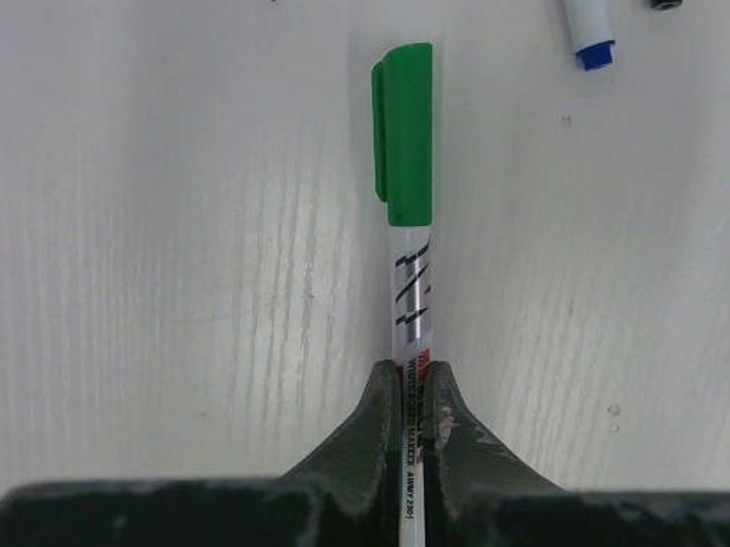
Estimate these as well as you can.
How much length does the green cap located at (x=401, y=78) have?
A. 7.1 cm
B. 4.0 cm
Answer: B.
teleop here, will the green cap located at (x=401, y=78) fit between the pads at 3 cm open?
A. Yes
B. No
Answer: A.
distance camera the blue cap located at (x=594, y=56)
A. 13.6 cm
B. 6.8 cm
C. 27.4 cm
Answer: A.
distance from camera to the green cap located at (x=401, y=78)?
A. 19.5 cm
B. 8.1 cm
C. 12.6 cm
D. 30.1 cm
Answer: C.
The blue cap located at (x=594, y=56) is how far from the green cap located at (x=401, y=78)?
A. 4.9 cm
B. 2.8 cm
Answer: A.
